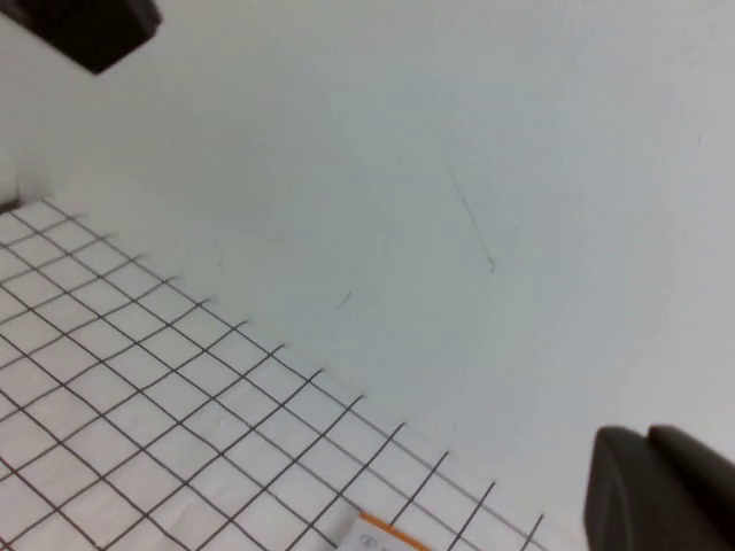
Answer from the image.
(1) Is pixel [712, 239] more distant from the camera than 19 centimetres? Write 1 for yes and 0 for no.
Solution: 1
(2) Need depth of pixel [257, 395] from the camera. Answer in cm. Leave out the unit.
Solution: 64.3
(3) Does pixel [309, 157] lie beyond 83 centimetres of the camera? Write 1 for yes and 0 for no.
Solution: 0
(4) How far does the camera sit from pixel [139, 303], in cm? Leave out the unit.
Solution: 70.1
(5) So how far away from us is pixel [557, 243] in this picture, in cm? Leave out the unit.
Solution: 49.3
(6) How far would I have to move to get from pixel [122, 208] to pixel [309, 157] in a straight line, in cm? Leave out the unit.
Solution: 27.1
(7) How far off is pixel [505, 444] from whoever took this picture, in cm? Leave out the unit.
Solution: 60.9
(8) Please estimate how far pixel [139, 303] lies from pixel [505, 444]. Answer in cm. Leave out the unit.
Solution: 38.4
